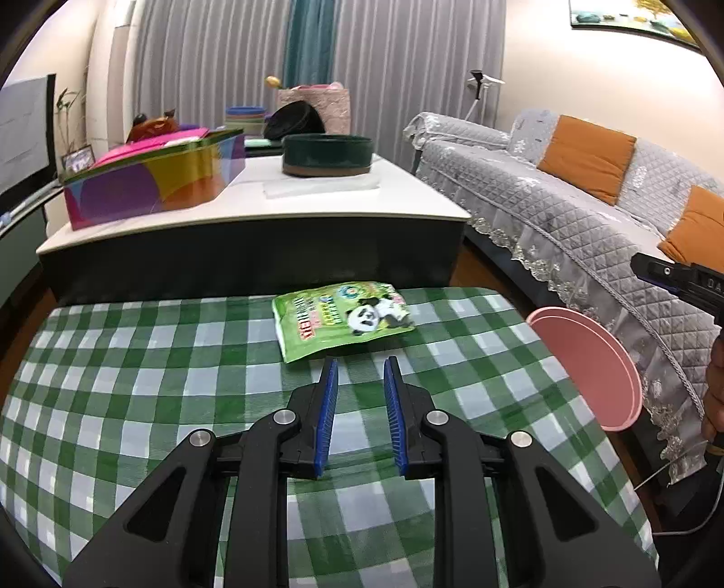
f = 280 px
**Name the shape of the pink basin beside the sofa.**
Round

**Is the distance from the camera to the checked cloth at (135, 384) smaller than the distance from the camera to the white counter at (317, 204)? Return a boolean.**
true

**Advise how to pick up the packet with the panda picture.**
Grip it gently by an edge

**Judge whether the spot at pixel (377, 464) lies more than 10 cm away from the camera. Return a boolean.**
true

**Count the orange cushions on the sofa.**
There are two orange cushions in view.

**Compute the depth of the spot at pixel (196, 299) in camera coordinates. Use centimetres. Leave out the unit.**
27.9

